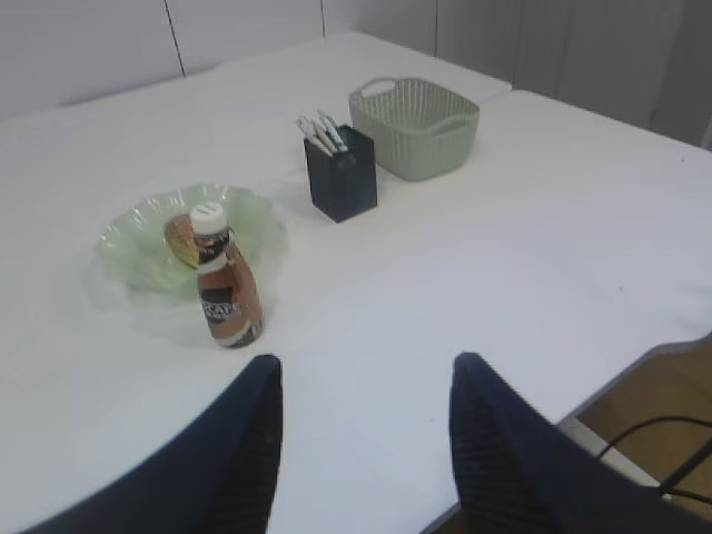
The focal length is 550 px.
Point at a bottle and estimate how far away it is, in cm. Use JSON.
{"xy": [226, 280], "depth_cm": 53.6}
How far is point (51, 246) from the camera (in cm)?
77.2
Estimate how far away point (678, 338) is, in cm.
55.9
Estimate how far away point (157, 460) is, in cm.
7.9
